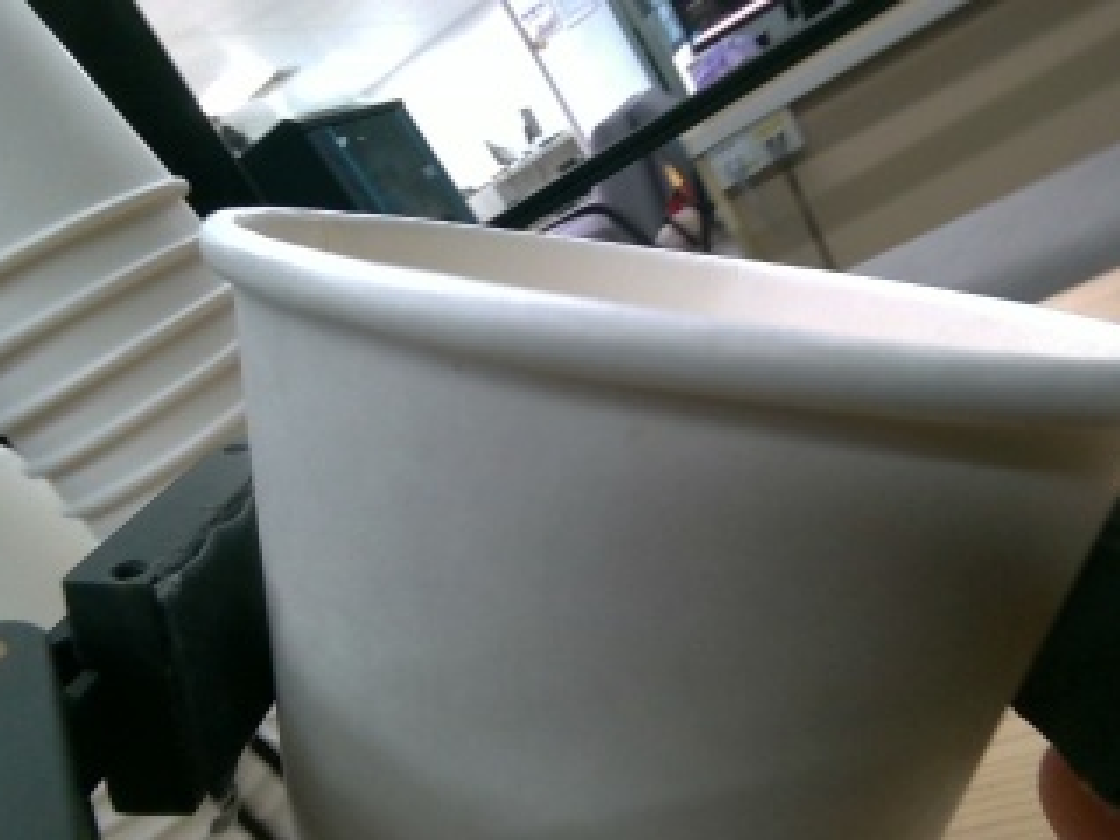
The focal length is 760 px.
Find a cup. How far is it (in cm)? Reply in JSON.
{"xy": [691, 495], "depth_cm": 4.7}
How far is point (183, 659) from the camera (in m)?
0.06
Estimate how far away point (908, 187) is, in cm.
144.7
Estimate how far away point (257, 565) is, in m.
0.08
